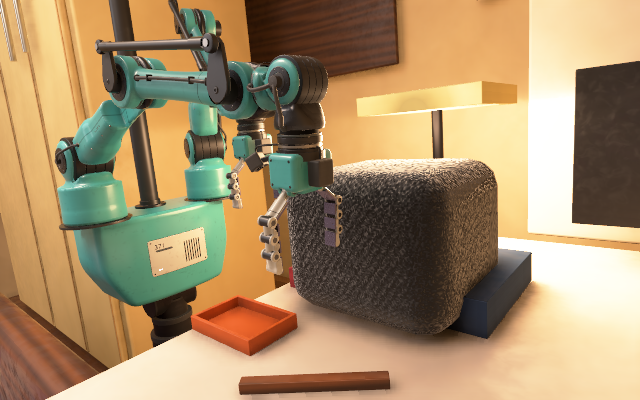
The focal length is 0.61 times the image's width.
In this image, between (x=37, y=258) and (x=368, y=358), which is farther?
(x=37, y=258)

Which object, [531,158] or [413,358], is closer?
[413,358]

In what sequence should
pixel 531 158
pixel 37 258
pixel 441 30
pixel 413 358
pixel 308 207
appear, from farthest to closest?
pixel 37 258, pixel 441 30, pixel 531 158, pixel 308 207, pixel 413 358

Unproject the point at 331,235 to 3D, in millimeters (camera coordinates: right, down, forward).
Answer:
(18, 57, 640)

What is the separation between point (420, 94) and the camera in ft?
3.207

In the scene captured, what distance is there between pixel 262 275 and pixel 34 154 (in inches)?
54.44

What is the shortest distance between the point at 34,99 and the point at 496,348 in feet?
7.355

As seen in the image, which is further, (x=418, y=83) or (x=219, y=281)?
(x=219, y=281)

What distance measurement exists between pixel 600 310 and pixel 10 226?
10.965 feet

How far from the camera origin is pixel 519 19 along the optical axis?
1.675m

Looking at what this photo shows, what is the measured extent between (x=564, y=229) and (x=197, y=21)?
1217 millimetres

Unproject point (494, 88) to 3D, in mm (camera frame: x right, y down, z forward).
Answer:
(413, -264, 944)

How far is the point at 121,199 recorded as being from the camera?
3.420ft

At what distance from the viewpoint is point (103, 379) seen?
0.654m

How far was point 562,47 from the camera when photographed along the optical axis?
1098mm

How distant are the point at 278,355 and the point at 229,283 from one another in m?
1.601

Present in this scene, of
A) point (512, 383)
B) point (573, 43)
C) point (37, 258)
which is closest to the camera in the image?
point (512, 383)

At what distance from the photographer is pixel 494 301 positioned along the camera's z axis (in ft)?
2.281

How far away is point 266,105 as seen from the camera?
0.559 meters

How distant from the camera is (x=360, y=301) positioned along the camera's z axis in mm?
724

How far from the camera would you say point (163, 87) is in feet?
2.264

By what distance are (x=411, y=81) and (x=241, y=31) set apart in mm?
965

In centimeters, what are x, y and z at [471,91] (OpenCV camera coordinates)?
(34.1, -24.4, 89.8)
